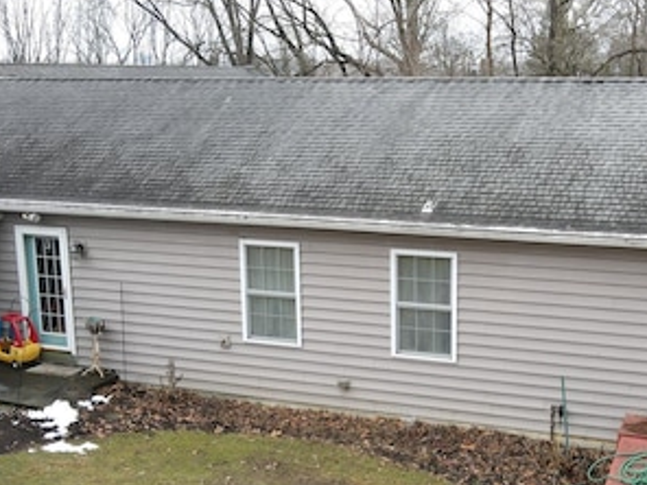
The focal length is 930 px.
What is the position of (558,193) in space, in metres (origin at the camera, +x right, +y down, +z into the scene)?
(2.71, -0.57, 10.57)

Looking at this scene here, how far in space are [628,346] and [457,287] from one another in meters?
2.11

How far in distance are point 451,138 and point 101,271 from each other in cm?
514

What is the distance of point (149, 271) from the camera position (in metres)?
12.9

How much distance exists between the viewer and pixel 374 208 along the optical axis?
11258mm

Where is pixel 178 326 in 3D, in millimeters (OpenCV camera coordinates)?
(-1937, 1152, 12852)

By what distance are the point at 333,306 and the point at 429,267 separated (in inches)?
54.4

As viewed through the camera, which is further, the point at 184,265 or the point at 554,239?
the point at 184,265

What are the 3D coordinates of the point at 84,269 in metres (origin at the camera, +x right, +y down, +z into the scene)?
(-3.28, 0.40, 13.39)

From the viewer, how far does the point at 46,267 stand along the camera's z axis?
13.8m

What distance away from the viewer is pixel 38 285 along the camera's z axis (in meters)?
13.9

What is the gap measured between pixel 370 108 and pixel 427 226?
10.0ft

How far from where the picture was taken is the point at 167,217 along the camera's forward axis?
1233cm

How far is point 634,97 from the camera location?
11.7m

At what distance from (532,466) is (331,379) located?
117 inches

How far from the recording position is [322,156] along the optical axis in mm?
12453

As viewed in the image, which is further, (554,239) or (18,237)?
(18,237)

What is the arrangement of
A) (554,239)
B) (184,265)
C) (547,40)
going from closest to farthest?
(554,239) → (184,265) → (547,40)

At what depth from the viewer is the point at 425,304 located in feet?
36.8

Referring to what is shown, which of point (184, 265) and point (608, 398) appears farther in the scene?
point (184, 265)

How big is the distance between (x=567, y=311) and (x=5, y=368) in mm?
7972

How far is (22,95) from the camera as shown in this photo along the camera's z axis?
53.5 feet

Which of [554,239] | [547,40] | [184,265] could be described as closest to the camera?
[554,239]
